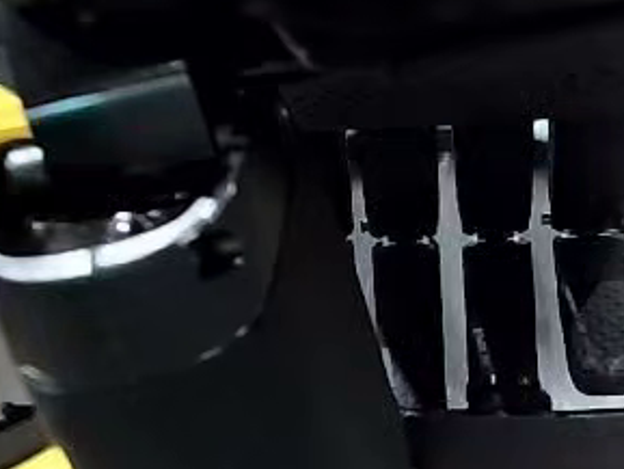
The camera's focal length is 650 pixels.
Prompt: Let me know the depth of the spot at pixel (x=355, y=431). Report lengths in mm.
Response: 67mm

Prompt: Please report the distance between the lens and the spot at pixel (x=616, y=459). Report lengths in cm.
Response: 8.8cm

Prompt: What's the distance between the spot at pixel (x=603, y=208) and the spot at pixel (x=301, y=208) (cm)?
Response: 9.3cm

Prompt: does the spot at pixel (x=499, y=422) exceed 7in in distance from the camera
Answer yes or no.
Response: No

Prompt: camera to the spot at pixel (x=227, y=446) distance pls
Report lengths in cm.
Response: 6.1cm

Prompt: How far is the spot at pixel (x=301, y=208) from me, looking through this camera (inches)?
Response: 2.5in

